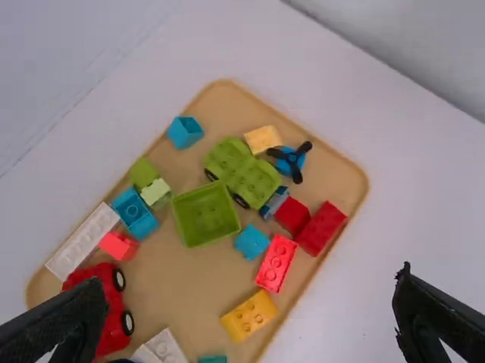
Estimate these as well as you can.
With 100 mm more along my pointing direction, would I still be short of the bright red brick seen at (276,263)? Yes.
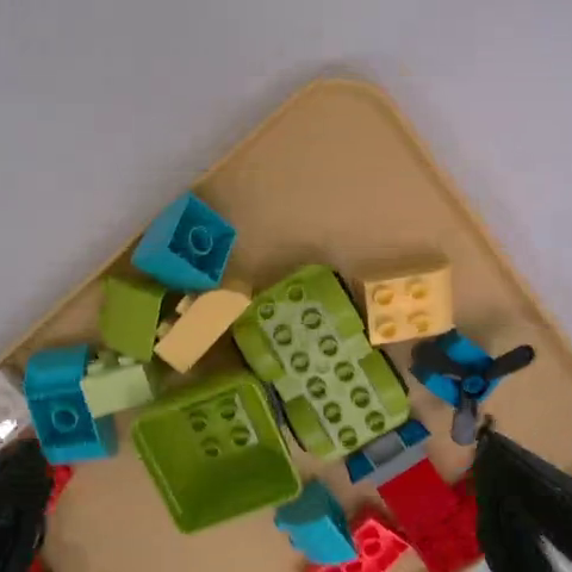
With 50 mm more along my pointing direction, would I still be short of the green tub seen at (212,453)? Yes.
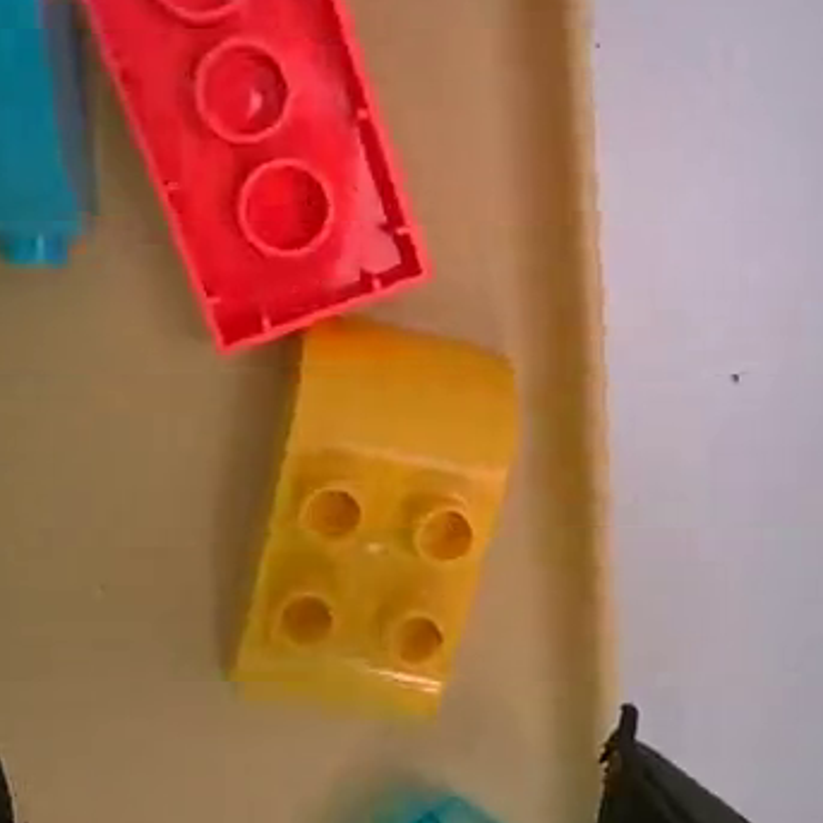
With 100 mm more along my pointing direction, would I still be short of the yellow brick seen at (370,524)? No.
